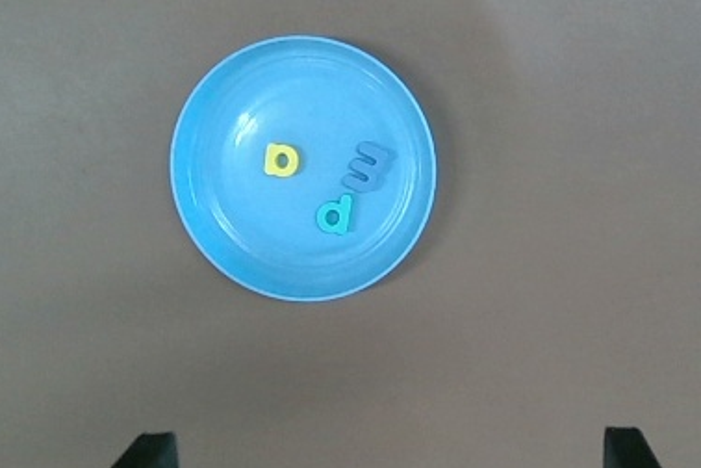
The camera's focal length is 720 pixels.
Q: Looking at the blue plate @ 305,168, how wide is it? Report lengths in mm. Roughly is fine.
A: 196
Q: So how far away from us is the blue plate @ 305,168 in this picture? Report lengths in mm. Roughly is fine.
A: 552
